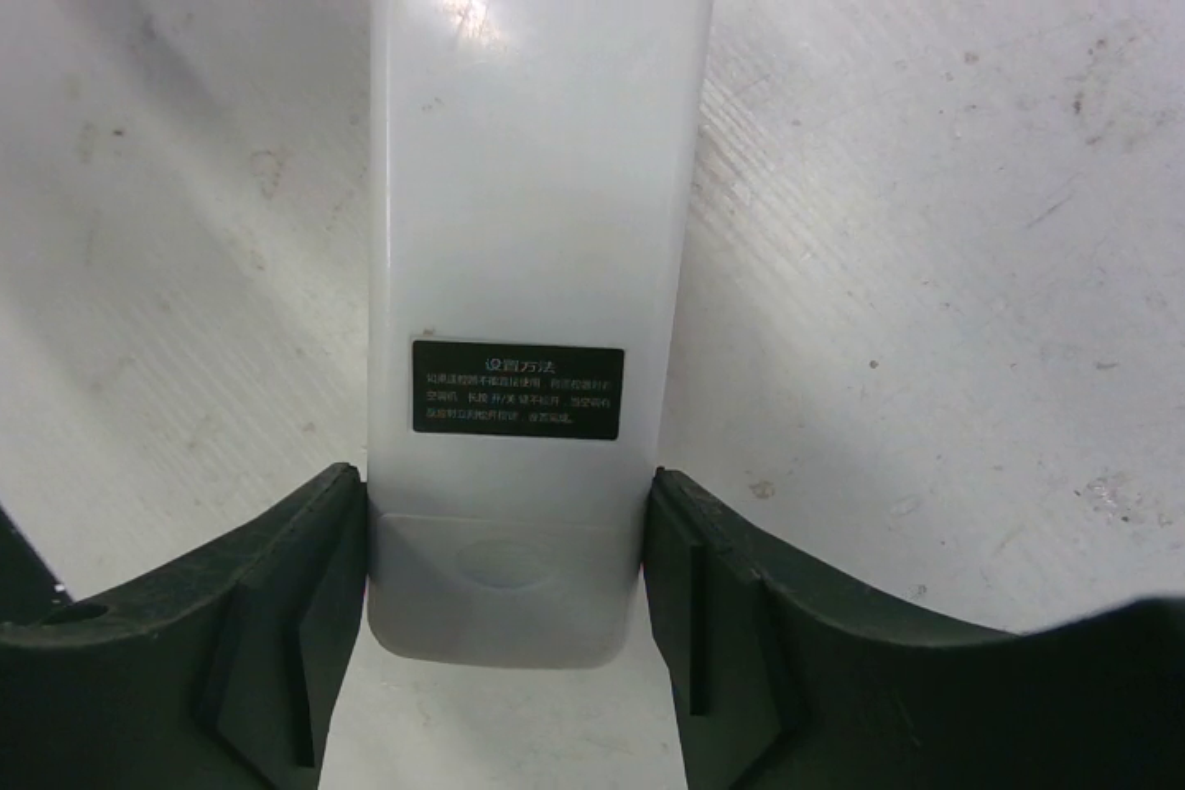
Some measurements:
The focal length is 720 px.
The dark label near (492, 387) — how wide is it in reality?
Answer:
The real-world width of the dark label near (492, 387) is close to 1.6cm.
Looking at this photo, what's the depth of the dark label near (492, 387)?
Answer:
The dark label near (492, 387) is at a depth of 12.8cm.
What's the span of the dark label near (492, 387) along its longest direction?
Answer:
The estimate for the length of the dark label near (492, 387) is 3.7cm.
